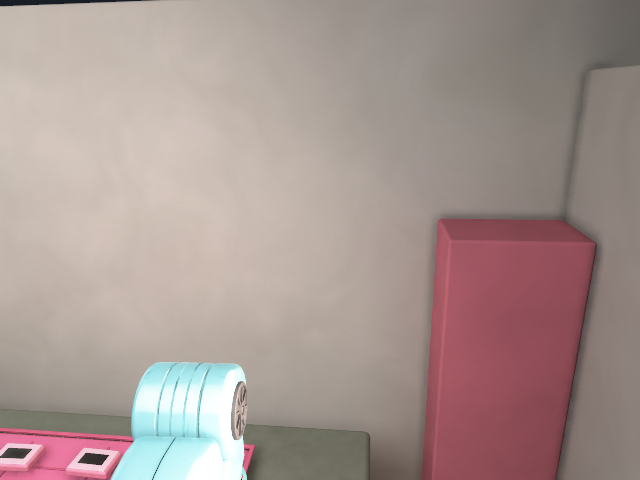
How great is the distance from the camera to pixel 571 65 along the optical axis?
1504 mm

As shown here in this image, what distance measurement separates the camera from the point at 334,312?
186.5 centimetres

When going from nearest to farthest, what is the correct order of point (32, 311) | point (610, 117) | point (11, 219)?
point (610, 117) < point (11, 219) < point (32, 311)

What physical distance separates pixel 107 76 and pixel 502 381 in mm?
1747

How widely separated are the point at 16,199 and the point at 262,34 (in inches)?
46.69

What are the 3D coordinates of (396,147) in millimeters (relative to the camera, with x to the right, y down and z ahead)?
(269, -326, 1643)

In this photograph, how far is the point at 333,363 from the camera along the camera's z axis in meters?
1.937

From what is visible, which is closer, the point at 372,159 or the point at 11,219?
the point at 372,159

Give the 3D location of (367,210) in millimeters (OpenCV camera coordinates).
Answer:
(175, -109, 1723)

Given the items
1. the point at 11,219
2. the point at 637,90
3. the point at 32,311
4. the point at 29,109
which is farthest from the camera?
the point at 32,311

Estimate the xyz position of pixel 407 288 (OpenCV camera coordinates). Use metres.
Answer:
(0.338, 0.187, 1.800)

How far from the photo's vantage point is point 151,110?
1.697 meters

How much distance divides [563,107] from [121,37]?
152.6 cm

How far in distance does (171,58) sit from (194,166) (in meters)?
0.381

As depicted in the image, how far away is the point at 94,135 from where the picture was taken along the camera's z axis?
175.0cm

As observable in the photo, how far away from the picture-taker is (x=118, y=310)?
1973mm

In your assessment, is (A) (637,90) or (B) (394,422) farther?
(B) (394,422)

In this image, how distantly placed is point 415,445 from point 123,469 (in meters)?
1.961

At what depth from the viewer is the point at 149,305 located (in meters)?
1.949

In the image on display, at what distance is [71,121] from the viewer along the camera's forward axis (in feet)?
5.718

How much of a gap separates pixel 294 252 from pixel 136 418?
1490 millimetres

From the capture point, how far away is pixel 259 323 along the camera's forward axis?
1918mm

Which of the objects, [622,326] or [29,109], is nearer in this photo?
[622,326]
